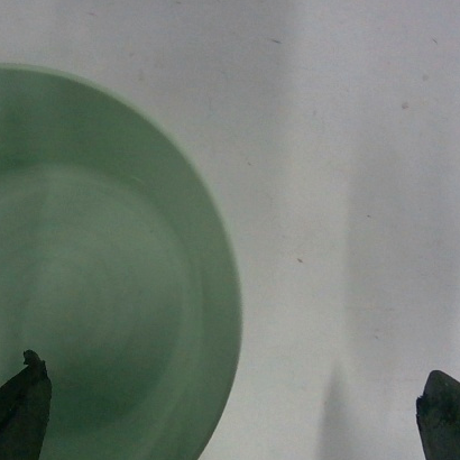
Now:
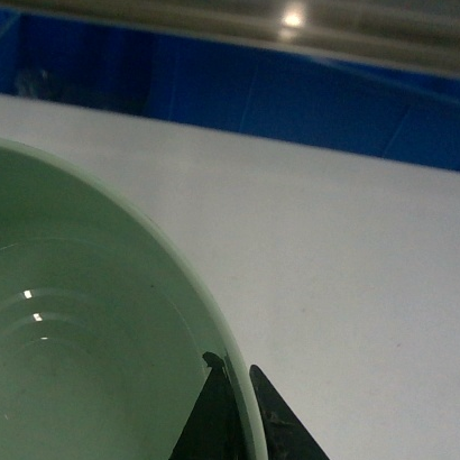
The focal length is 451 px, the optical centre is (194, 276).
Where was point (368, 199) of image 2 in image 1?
out of view
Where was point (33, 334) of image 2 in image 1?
moved
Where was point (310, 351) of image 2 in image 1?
[383, 194]
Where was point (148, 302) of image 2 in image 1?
moved
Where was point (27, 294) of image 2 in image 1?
moved
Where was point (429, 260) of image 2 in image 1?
out of view
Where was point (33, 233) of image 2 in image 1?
moved
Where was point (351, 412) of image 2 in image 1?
[443, 301]
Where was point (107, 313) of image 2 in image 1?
moved
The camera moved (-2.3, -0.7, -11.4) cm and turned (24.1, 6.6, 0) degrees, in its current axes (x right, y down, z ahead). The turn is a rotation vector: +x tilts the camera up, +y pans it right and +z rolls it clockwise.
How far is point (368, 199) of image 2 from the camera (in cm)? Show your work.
In image 1: out of view, so can't triangulate
Depth ≈ 33.6 cm
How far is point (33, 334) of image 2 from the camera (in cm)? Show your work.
In image 1: it moved, so can't triangulate
Depth ≈ 12.0 cm
